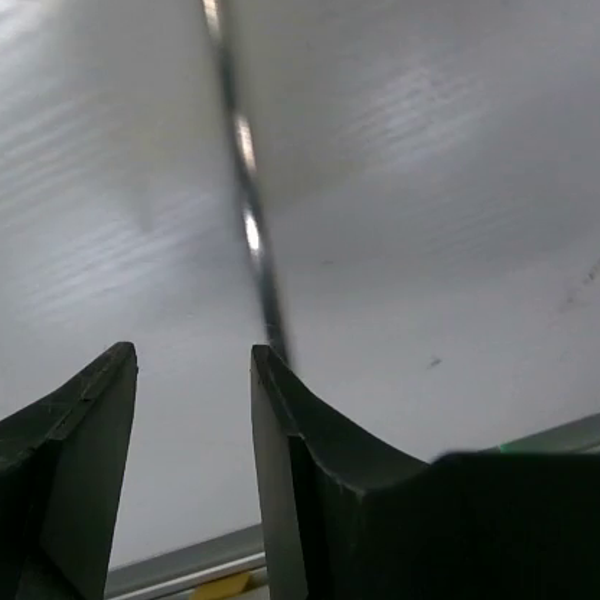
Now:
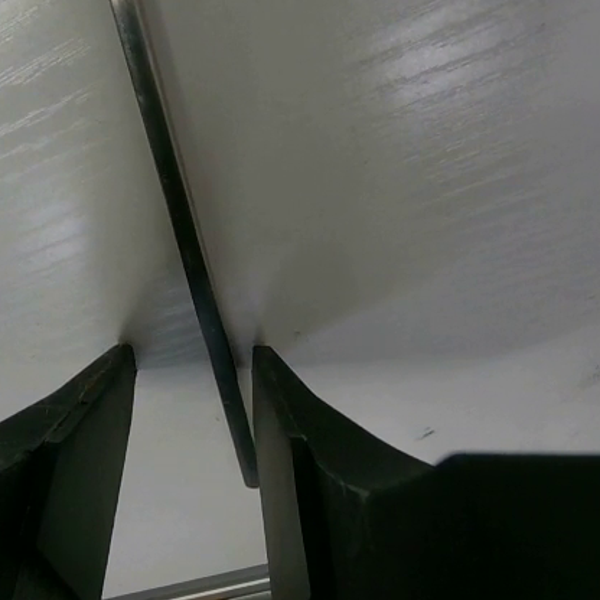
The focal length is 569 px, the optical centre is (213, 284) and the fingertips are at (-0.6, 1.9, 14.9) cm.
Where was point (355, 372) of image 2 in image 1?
[367, 299]
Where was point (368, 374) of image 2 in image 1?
[381, 301]
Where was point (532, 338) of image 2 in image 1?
[515, 264]
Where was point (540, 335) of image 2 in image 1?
[521, 261]
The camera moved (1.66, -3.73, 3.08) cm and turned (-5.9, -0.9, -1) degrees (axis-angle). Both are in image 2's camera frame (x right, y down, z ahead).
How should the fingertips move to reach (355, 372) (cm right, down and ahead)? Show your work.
In image 1: (367, 299)
Lens distortion: small
With the camera's turn undone = (367, 299) rotated by (5.9, 0.9, 1) degrees = (377, 243)
Shift in y = 243 - 372 = -129 px
Pixels from centre = 243 - 284 = -41 px
Depth = (focal length × move down - pixels from centre × move ahead) / shift = (569 × (-3.73) - (-41) × 3.08) / (-129) = (-2122.37 - (-126.28)) / (-129) = -1996.09 / (-129) = 15.5 cm
Right of the camera = (x - centre x) × depth / focal length = (355 - 213) × 15.5 / 569 = 3.9 cm
Down from the camera = (y - centre y) × depth / focal length = (372 - 284) × 15.5 / 569 = 2.4 cm
From the fingertips = (right, down, depth) - fingertips = (3.9, 2.4, 15.5) - (-0.6, 1.9, 14.9) = (4.5, 0.5, 0.6) cm
Between the fingers? maybe
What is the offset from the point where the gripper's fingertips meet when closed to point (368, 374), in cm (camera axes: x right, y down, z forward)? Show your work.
In image 1: (381, 301)
Lens distortion: small
With the camera's turn undone = (381, 301) rotated by (5.9, 0.9, 1) degrees = (391, 245)
Shift in y = 245 - 374 = -129 px
Pixels from centre = 245 - 284 = -39 px
Depth = (focal length × move down - pixels from centre × move ahead) / shift = (569 × (-3.73) - (-39) × 3.08) / (-129) = (-2122.37 - (-120.12)) / (-129) = -2002.25 / (-129) = 15.5 cm
Right of the camera = (x - centre x) × depth / focal length = (368 - 213) × 15.5 / 569 = 4.2 cm
Down from the camera = (y - centre y) × depth / focal length = (374 - 284) × 15.5 / 569 = 2.5 cm
From the fingertips = (right, down, depth) - fingertips = (4.2, 2.5, 15.5) - (-0.6, 1.9, 14.9) = (4.8, 0.6, 0.6) cm
Between the fingers? maybe
